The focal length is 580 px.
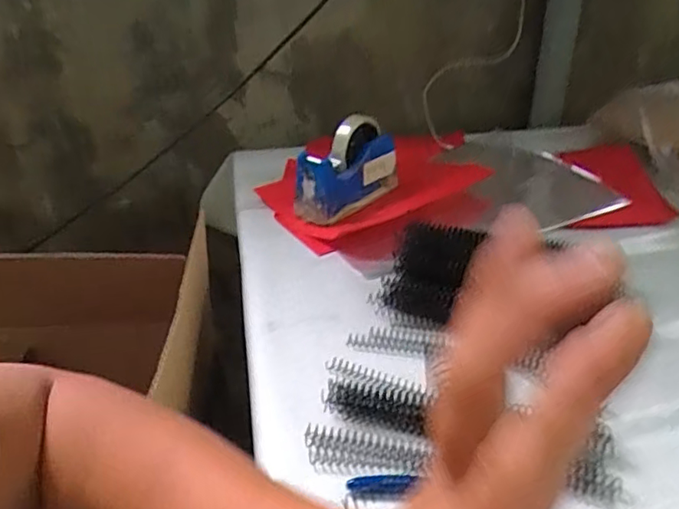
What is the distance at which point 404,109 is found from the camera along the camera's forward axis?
116.8 centimetres

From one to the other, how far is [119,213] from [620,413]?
87.0 cm

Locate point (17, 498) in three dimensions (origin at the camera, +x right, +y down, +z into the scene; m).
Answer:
(-0.150, 0.113, 0.271)

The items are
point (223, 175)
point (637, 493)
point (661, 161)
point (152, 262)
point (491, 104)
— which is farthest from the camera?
point (491, 104)

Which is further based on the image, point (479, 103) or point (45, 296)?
point (479, 103)

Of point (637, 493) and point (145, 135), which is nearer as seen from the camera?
point (637, 493)

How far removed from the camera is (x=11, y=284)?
2.147 feet

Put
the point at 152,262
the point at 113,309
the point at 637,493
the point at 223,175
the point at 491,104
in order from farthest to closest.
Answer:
the point at 491,104
the point at 223,175
the point at 113,309
the point at 152,262
the point at 637,493

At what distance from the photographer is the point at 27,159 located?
0.981 metres

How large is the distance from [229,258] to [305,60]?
0.398 metres

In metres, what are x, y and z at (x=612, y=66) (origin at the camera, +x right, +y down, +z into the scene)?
(0.507, -0.349, 1.082)

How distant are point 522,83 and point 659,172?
1.207 feet

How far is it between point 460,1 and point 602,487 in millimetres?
865

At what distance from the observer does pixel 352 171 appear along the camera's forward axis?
2.487ft

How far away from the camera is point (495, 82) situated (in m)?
1.090

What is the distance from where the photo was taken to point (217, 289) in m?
1.146

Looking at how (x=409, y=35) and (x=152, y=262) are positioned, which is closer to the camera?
(x=152, y=262)

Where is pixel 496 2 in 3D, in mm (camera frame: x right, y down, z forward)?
(284, -455, 1054)

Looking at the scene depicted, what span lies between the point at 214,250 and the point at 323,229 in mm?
433

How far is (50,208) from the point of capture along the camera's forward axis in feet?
3.390

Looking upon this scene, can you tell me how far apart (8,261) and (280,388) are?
341mm

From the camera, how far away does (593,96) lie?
3.647 ft

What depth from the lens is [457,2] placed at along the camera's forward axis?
1.028 m
